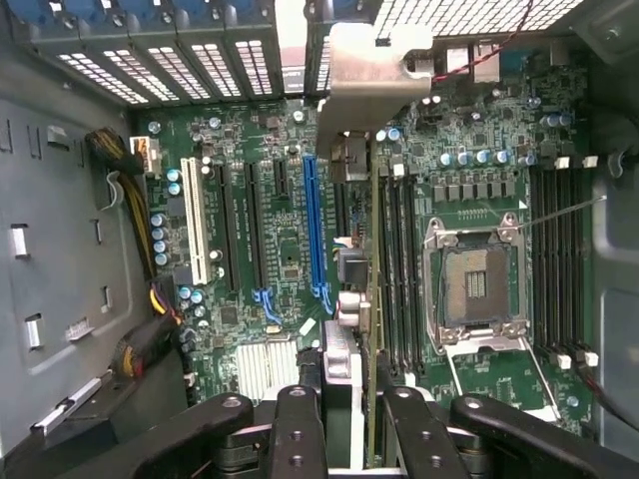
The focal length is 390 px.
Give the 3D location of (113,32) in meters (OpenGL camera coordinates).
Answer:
(-0.085, 0.088, -0.162)

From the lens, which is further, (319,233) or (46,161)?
(319,233)

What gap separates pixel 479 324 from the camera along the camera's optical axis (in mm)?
289

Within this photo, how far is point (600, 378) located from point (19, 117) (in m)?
0.395

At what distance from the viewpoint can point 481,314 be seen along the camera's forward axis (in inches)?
11.34

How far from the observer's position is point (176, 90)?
0.236 meters

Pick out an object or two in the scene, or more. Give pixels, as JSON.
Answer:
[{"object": "gpu", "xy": [364, 75]}]

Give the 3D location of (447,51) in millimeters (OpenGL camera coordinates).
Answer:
(82, 123, -247)

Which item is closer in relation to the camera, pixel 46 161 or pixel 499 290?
pixel 46 161

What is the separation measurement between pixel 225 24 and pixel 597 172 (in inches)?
10.68

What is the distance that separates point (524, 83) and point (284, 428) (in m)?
0.292

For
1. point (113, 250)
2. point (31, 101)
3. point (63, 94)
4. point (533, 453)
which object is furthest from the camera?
point (113, 250)

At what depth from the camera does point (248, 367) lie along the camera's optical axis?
281 millimetres

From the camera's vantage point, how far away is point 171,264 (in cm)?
27.7

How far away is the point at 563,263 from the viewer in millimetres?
286

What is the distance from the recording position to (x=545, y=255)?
11.34 inches

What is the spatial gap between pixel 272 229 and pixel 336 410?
6.83 inches

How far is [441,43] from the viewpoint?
9.60 inches
